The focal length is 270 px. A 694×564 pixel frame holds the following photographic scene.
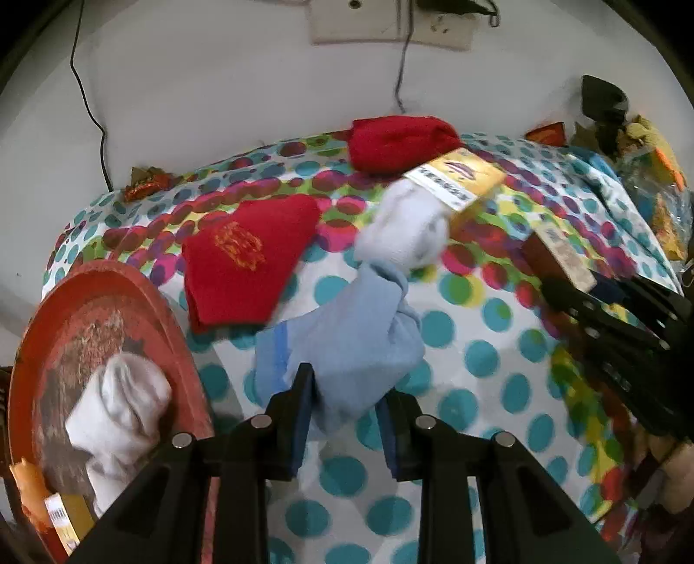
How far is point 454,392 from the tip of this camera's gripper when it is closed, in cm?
6.4

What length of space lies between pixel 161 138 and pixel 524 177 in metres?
0.41

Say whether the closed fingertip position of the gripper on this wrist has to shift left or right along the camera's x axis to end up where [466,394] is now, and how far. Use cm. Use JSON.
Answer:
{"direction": "right", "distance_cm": 7.0}

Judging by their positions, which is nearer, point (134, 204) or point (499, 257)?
point (499, 257)

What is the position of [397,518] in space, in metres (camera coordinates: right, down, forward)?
(0.028, 0.114, 0.101)

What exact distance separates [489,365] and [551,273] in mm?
86

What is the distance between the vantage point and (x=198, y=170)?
248mm

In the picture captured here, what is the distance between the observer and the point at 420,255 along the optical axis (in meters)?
0.15

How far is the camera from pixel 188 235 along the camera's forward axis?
198 millimetres

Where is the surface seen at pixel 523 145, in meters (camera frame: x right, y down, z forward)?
(0.247, -0.210, 0.256)

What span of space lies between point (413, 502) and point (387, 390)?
7.4 centimetres

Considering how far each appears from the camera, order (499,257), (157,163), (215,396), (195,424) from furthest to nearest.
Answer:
(157,163) → (499,257) → (215,396) → (195,424)

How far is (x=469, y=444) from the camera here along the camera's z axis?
0.215 feet

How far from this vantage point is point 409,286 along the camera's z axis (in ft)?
0.54

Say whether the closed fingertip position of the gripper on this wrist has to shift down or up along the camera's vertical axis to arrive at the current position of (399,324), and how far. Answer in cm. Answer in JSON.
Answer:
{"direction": "up", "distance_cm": 2.4}

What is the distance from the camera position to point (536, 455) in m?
0.11

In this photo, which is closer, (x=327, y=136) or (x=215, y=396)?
(x=215, y=396)

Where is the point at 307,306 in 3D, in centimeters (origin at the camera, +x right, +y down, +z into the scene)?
(-2.1, 0.4, 16.2)

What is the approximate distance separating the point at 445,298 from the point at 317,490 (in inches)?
5.31

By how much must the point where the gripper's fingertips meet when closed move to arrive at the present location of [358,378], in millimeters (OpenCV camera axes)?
(6, -5, -33)

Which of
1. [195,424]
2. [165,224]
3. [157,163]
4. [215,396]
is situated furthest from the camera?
[157,163]

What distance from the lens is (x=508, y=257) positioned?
0.564ft

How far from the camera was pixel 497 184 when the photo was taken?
17.5cm

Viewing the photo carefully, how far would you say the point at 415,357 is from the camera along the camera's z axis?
0.10 m

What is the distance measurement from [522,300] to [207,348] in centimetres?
21.3

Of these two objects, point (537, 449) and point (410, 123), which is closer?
point (537, 449)

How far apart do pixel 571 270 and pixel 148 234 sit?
358mm
